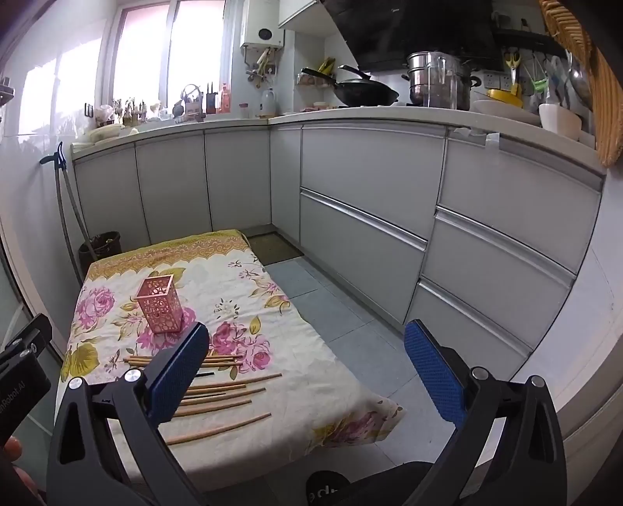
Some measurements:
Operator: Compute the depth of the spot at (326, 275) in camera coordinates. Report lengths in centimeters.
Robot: Depth: 105.0 centimeters.
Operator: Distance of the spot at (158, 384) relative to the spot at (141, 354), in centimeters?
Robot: About 42.3 centimeters apart.
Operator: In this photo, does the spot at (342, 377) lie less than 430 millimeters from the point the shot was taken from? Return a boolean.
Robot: True
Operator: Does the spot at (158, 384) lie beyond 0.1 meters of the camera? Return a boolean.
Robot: False
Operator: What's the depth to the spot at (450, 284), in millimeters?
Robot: It's roughly 594 millimeters from the lens.
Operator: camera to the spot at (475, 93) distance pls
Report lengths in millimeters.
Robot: It's roughly 417 millimeters from the lens.
